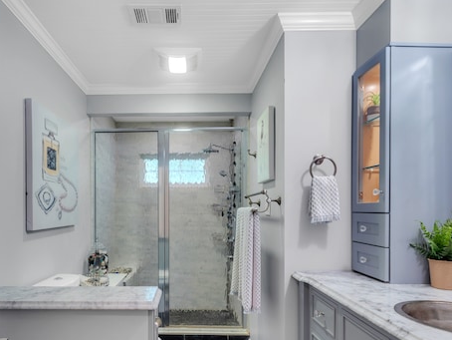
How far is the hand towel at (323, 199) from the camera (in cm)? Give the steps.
Edges: (322, 175), (325, 222)
Actual span ≈ 26.8 cm
Span in the image = √((325 - 322)² + (222 - 175)²) = 47 px
Focal length ≈ 300 px
Depth = focal length · actual span / span in the image = 300 · 26.8 / 47 = 171.1 cm
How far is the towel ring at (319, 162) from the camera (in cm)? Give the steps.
Edges: (308, 167), (337, 167)
Actual span ≈ 16.9 cm
Span in the image = 337 - 308 = 29 px
Depth = focal length · actual span / span in the image = 300 · 16.9 / 29 = 174.8 cm
